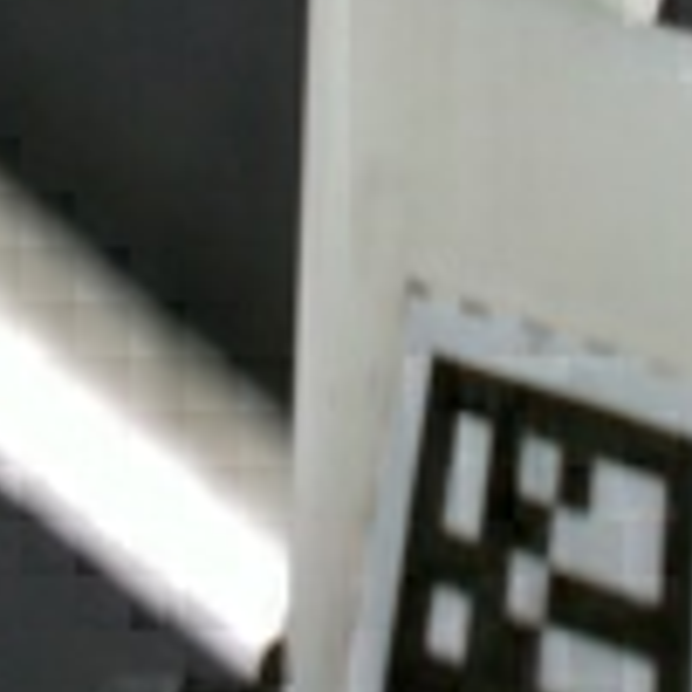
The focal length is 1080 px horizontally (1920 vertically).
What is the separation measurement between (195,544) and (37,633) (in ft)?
0.23

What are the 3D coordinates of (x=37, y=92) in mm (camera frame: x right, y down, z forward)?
(-77, -36, 281)

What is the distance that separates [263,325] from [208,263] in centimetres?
1.7

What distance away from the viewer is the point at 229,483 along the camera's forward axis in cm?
27.5

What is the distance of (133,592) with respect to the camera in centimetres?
31.2

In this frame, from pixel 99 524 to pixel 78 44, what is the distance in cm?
6.7

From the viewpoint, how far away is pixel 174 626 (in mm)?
312

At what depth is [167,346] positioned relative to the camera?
28.8cm

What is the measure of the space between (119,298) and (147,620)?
2.19 inches

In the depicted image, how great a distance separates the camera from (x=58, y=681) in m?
0.32

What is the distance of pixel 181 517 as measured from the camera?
0.27m

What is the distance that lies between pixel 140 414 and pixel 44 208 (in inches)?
1.67

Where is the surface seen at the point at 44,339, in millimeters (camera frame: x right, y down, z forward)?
(-72, -1, 273)

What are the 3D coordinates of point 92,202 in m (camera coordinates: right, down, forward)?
(-0.064, -0.021, 0.286)

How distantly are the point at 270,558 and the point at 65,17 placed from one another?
0.297 ft

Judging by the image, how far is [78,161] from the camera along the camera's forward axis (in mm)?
283

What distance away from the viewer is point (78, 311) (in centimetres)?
28.1

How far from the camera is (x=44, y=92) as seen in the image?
0.920 feet
